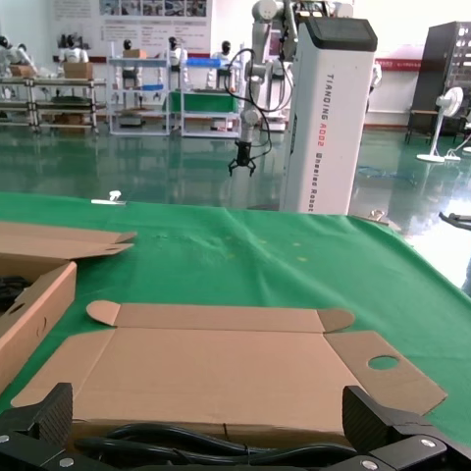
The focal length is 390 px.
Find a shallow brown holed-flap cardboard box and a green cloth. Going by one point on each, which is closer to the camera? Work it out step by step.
Shallow brown holed-flap cardboard box: pixel (246, 375), depth ≈ 31.9 cm
Green cloth: pixel (203, 255), depth ≈ 58.0 cm
Compare the depths: 31.9 < 58.0
Closer to the camera: shallow brown holed-flap cardboard box
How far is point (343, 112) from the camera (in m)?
1.426
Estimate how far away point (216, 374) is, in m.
0.321
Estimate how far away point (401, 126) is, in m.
4.934
